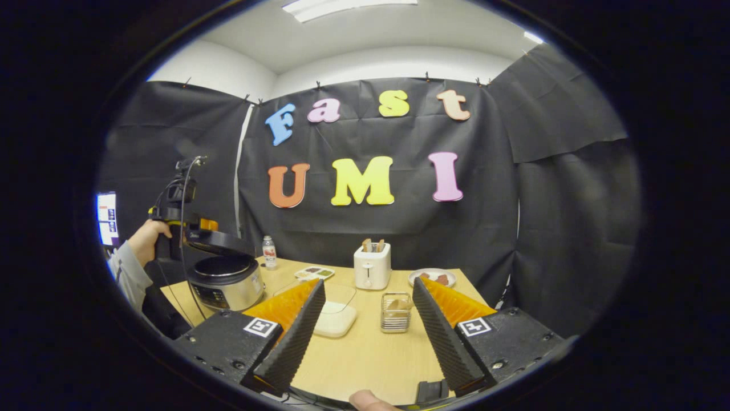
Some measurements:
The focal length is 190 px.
### How far is the surface at (224, 138) from me, looking through this camera? Use centimetres. Round it.
97cm.

### Order the surface at (254, 268) and the surface at (494, 138) by distance to the camera: which is closest?
The surface at (254, 268).

### So is the surface at (263, 133) further from the camera than 80cm, would you say? Return a boolean.
True

### i need the depth for the surface at (490, 297)
Use centimetres. Round it.
84cm.

### Find the distance between the surface at (268, 183) and the camera. Use centimetres. Round it.
114cm.

### How long would a straight line from the surface at (494, 138) to the surface at (254, 268) be? Use centimetres. Round it.
140cm.

### Distance between the surface at (224, 138) and the surface at (268, 183) please
Use centimetres. Round it.
59cm.

### The surface at (473, 324) — depth? Use centimetres. Round it.
6cm.

